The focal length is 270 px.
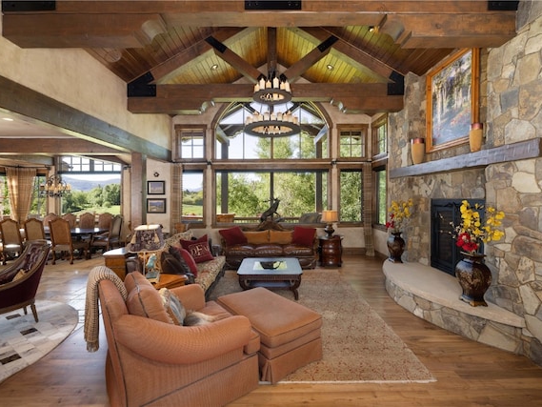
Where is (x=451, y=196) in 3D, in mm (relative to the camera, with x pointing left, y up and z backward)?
(-2877, 107, -4256)

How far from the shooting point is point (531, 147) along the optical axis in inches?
103

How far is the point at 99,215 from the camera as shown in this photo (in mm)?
8360

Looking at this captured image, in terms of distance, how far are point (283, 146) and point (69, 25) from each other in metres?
5.58

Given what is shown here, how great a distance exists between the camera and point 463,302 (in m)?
3.07

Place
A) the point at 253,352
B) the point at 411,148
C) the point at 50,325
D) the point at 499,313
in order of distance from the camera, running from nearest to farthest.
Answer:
the point at 253,352
the point at 499,313
the point at 50,325
the point at 411,148

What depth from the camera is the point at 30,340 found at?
3162mm

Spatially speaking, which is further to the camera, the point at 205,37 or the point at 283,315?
the point at 205,37

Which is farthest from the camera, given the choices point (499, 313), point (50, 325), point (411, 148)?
point (411, 148)

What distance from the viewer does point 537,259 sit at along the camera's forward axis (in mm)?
2628

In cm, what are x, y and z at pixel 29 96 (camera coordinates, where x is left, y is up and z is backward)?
(279, 123, -325)

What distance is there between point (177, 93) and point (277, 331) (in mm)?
5055

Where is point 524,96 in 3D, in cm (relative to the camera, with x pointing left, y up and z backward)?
(-266, 112, -279)

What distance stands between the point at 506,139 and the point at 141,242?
4260 mm

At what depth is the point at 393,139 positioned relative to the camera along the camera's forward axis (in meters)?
6.02

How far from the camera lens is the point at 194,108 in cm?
570

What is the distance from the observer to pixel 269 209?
293 inches

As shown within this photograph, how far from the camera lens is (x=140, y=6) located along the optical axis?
3.03 meters

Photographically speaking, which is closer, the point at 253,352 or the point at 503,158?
the point at 253,352

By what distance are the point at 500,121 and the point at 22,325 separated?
627 cm

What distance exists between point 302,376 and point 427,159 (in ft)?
13.8

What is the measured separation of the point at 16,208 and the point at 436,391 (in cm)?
1189
